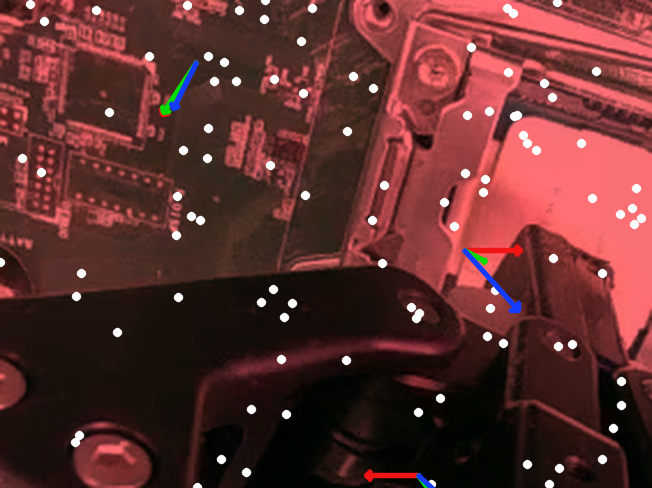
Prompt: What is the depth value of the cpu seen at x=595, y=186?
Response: Approximately 169 millimeters

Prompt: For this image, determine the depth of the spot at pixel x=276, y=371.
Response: Approximately 93 millimeters

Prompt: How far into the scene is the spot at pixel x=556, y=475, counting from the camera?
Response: Approximately 85 millimeters

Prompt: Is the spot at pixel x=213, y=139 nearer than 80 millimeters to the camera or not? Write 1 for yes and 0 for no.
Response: 0

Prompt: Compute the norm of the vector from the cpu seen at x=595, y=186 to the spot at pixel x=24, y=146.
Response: Approximately 112 millimeters

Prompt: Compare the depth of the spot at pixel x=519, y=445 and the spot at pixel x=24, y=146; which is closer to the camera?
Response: The spot at pixel x=519, y=445

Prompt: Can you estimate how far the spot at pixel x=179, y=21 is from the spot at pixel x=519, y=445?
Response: Approximately 117 millimeters

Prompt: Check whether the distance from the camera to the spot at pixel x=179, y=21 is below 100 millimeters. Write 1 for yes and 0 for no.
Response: 0

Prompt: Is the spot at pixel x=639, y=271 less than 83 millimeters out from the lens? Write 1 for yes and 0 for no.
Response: 0

